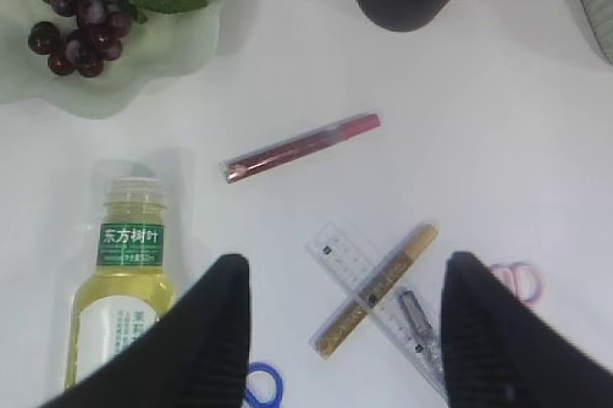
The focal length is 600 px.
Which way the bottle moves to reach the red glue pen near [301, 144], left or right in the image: right.
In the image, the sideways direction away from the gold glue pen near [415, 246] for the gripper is left.
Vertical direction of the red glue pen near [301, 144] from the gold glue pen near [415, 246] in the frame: up
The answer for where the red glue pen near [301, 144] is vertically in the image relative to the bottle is up.
